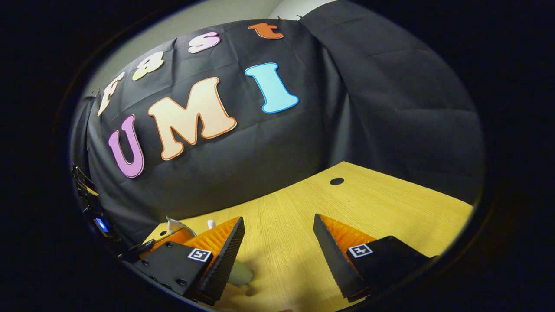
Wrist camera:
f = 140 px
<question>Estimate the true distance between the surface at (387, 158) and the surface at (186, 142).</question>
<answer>Roughly 90.1 cm</answer>
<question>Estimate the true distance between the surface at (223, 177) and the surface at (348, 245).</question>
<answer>Roughly 51.4 cm</answer>
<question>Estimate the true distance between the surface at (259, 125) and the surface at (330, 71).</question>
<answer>Roughly 51.8 cm</answer>
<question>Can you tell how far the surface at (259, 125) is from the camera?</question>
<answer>Roughly 52.3 cm</answer>
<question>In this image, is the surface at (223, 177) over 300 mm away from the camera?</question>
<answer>Yep</answer>
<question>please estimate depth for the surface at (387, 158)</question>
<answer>Roughly 52.0 cm</answer>
